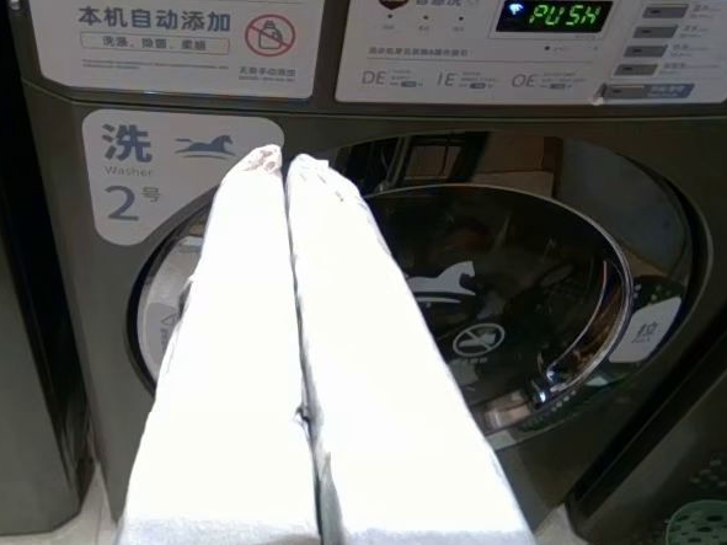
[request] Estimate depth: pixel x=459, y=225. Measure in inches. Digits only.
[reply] 28.8
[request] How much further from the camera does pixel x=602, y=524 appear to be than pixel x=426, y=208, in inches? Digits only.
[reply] 23.8
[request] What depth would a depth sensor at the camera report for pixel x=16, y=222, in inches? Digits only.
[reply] 29.0
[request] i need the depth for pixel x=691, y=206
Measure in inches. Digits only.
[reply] 29.0
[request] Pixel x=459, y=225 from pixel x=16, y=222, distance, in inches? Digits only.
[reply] 16.1
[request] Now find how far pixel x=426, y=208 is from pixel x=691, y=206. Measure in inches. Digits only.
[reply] 8.6
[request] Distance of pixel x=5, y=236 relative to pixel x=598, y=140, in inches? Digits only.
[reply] 20.3
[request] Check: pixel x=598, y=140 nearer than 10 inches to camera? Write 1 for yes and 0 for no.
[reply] 0
